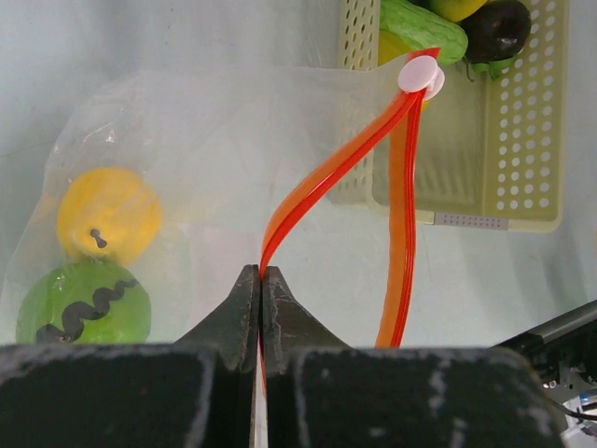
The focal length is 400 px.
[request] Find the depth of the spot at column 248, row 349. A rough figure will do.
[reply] 8 centimetres
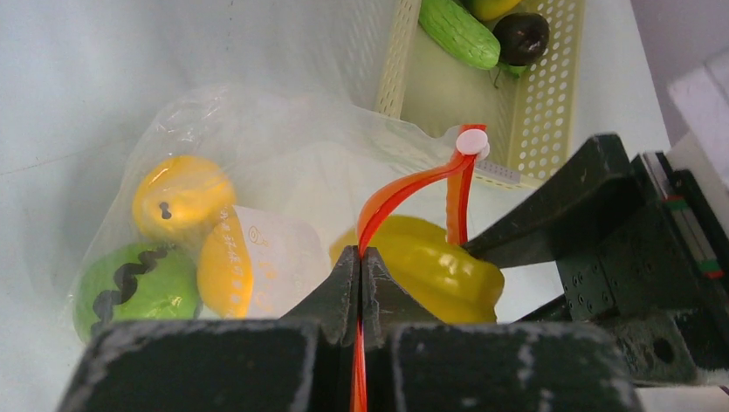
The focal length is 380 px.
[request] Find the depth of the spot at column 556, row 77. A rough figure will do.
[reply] 43 centimetres
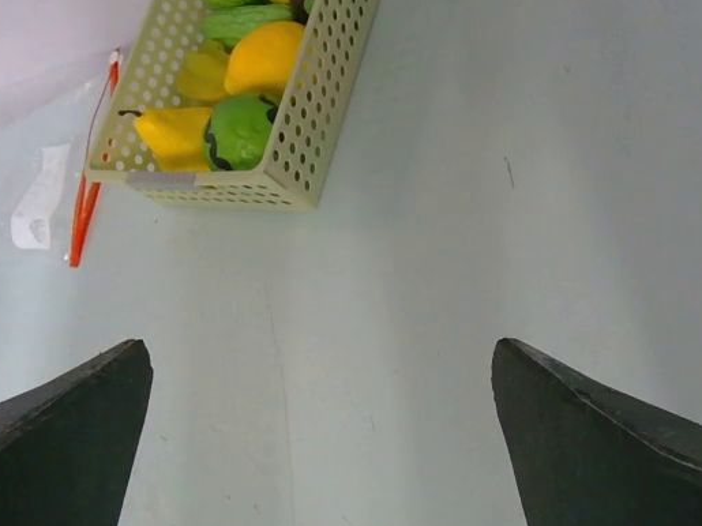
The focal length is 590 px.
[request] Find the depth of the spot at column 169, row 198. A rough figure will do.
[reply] 55 centimetres
